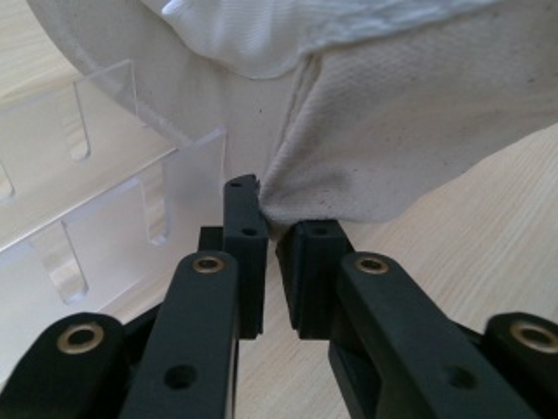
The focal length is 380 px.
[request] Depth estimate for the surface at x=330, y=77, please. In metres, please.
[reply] That's 0.075 m.
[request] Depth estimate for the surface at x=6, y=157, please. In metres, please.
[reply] That's 0.149 m.
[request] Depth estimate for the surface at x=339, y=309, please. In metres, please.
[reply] That's 0.087 m.
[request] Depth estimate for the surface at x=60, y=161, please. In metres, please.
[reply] That's 0.171 m.
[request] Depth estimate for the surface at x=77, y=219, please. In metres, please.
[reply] That's 0.114 m.
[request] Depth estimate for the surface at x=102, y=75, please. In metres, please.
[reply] That's 0.160 m.
